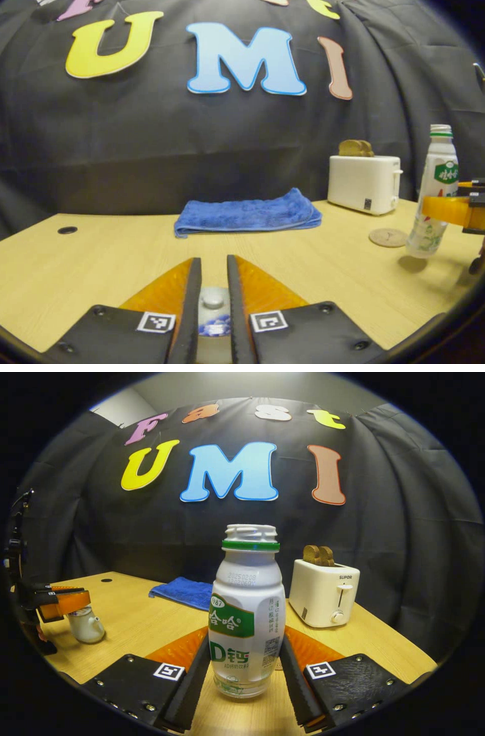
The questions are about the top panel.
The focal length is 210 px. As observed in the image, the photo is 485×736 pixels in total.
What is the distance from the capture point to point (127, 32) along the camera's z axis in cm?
41.9

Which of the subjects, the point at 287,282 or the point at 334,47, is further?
the point at 334,47

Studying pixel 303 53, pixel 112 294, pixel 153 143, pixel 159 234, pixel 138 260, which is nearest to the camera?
pixel 112 294

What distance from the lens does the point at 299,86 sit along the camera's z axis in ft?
1.943

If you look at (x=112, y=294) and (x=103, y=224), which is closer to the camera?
(x=112, y=294)

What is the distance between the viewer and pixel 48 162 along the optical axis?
428 millimetres

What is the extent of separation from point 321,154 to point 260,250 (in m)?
0.444

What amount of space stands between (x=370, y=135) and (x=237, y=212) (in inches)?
25.54

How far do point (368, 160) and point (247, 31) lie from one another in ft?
2.056

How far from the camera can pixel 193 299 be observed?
71 mm

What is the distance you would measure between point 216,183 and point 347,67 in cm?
76.5

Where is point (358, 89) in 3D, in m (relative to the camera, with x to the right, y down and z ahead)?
(0.506, -0.420, 0.654)

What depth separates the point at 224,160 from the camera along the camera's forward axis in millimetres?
583

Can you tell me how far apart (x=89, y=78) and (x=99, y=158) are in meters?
0.310

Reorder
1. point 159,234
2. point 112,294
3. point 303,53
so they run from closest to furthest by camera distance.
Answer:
point 112,294
point 159,234
point 303,53

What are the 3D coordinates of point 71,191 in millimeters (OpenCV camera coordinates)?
(-554, 44, 487)

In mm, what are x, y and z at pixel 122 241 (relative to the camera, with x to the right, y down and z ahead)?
(-273, 161, 389)

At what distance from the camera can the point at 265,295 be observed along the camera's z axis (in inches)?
3.00

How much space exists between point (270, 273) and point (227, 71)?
613 mm

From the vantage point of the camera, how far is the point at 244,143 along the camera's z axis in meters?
0.585

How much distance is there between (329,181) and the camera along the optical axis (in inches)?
25.85

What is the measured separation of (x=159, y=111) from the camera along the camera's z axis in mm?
512
